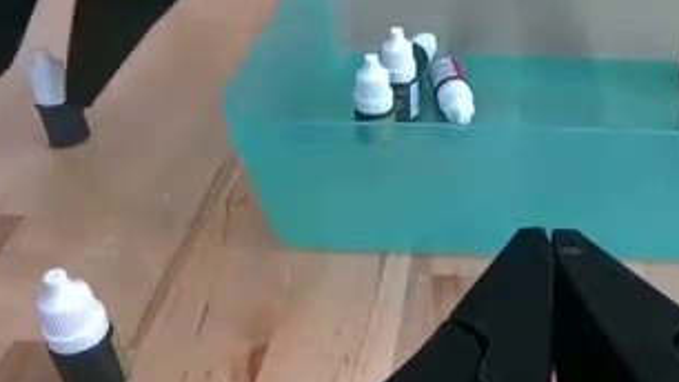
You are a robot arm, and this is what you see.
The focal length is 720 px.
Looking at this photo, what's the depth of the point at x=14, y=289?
12.0in
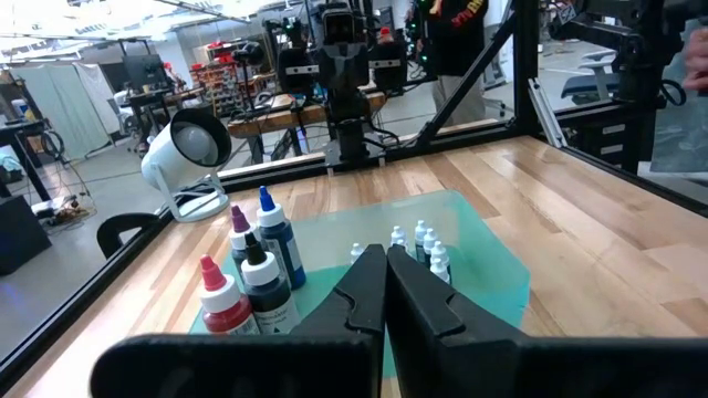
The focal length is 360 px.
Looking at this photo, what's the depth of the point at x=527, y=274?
9.5in
